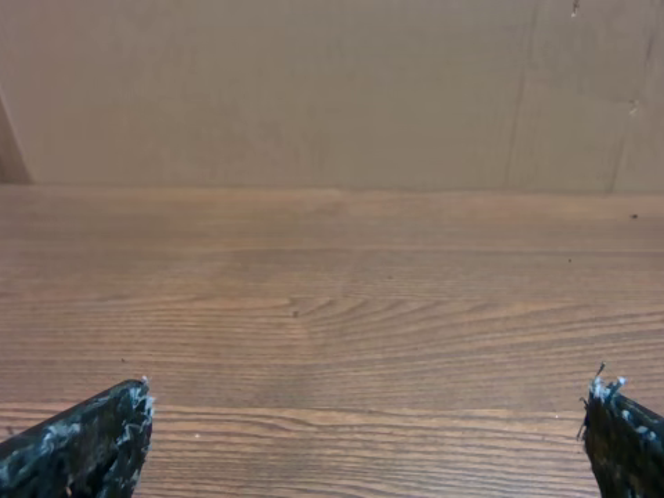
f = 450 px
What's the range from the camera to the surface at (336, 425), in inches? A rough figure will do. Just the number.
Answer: 11
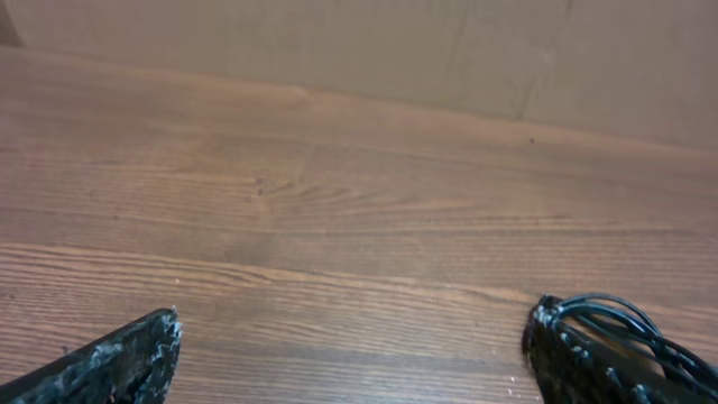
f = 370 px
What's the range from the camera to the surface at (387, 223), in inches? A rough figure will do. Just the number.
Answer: 15
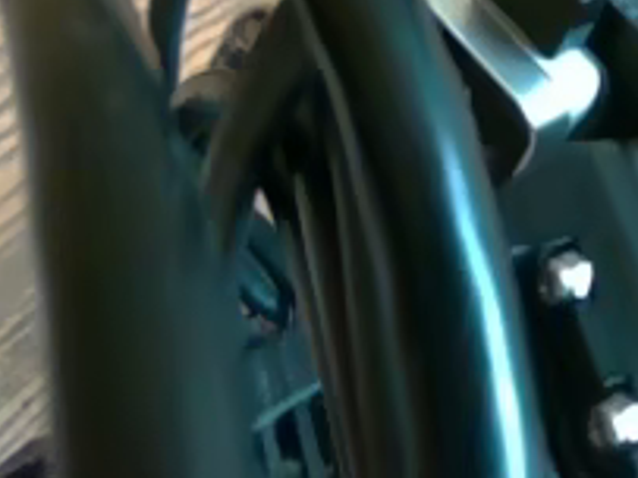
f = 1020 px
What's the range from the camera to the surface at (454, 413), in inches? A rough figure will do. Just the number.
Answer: 2
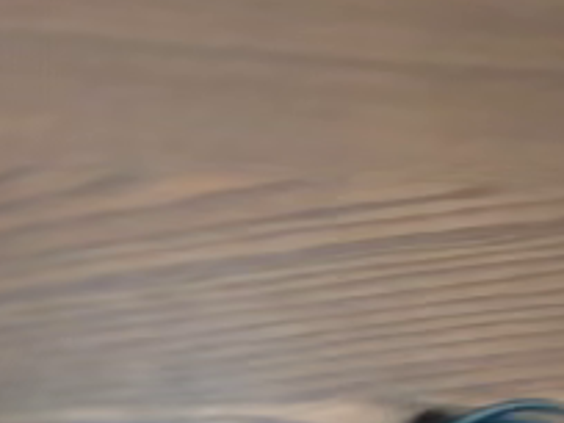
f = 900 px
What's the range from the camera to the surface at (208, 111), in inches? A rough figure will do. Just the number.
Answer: 18
